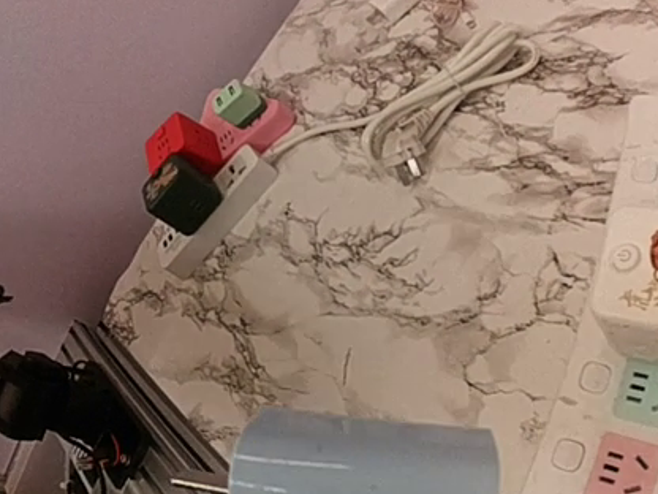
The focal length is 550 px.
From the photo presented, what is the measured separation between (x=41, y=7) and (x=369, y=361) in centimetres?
60.5

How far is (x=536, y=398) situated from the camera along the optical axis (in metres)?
0.294

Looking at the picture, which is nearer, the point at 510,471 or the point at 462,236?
the point at 510,471

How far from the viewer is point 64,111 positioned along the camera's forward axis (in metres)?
0.658

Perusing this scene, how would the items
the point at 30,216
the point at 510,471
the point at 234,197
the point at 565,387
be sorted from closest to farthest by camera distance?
1. the point at 565,387
2. the point at 510,471
3. the point at 234,197
4. the point at 30,216

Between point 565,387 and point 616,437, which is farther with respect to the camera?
point 565,387

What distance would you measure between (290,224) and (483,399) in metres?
0.263

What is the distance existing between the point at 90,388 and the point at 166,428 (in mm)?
114

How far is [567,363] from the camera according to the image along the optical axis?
292 mm

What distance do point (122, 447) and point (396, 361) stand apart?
31.5 centimetres

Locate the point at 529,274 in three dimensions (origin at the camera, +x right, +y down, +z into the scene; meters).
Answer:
(0.129, 0.017, 0.336)

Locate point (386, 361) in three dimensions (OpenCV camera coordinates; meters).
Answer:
(0.040, 0.080, 0.374)

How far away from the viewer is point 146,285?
64.2cm

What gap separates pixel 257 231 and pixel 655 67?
39.0 centimetres

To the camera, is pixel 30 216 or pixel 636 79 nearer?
pixel 636 79

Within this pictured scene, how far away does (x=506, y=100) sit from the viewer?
0.415m

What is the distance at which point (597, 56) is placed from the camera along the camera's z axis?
14.82 inches

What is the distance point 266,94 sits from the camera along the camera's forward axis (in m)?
0.672

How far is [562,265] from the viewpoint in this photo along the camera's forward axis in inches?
12.74

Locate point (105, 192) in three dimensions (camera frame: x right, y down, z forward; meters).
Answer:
(-0.314, -0.080, 0.723)

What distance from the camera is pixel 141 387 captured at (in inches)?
21.60

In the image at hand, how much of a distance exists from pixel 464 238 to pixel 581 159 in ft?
0.332

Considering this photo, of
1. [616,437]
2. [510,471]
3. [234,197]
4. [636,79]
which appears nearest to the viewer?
[616,437]
